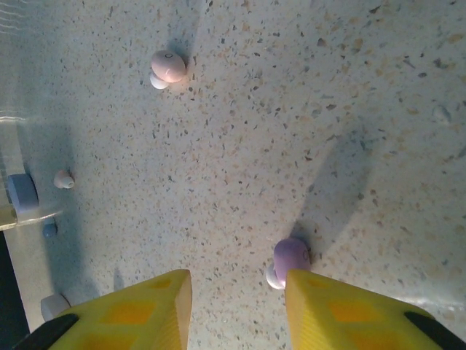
Approach-axis distance from fingertips to the earbud seen at [169, 67], please. In cm, please. Answer in JSON. Answer: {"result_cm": 9.4}
gripper has to go left to reach the earbud seen at [169, 67]? Answer in JSON. Answer: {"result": true}
What is the up/down distance the TCP must travel in the tool frame to align with the earbud seen at [169, 67], in cm? Answer in JSON. Use signs: + is down. Answer: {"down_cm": -5.8}
